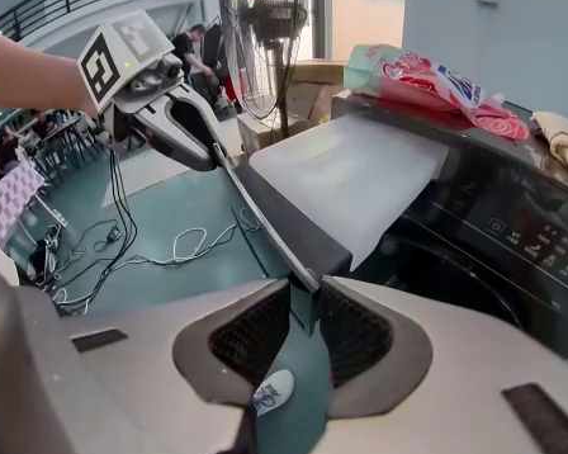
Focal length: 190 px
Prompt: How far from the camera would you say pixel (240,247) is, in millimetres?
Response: 1129mm

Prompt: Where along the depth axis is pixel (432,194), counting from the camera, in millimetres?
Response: 201mm

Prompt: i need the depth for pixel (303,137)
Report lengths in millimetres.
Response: 230mm

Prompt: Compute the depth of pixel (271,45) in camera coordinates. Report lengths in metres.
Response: 0.515m

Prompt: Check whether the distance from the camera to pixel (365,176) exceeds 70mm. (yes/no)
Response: Yes

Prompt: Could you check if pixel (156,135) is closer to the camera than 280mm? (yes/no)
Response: Yes

